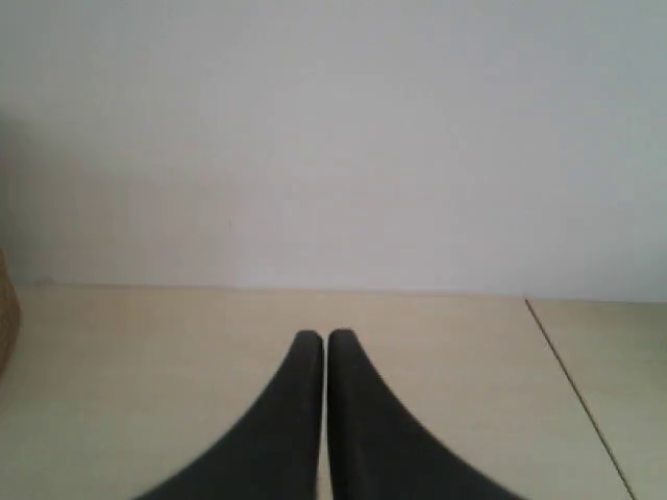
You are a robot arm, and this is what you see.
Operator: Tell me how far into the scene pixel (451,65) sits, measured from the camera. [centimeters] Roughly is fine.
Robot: 47 cm.
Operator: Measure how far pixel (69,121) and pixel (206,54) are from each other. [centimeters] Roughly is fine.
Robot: Best guess: 15 cm.
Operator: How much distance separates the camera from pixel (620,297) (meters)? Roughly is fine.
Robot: 0.68 m or so.
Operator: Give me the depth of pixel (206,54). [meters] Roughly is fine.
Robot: Somewhere near 0.45 m.
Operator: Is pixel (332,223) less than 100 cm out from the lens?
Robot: yes
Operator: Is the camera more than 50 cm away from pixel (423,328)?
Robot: yes
